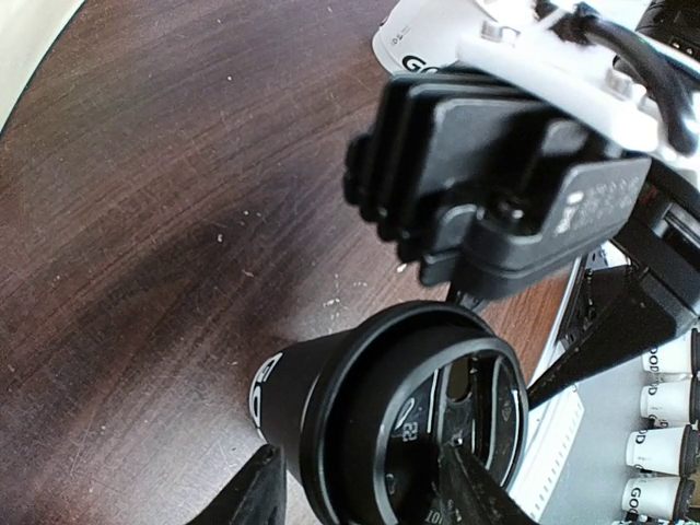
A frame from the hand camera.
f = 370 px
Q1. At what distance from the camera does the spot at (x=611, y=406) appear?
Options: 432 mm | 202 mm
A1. 432 mm

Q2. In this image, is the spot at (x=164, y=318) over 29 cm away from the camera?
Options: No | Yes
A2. No

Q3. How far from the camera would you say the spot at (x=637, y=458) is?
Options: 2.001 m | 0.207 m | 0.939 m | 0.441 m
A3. 0.441 m

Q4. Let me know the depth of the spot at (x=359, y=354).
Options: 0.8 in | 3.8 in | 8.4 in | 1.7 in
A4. 3.8 in

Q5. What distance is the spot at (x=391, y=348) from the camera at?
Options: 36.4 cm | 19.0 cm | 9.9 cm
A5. 9.9 cm

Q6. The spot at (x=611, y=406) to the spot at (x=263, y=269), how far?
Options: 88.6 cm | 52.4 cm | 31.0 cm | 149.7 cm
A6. 52.4 cm

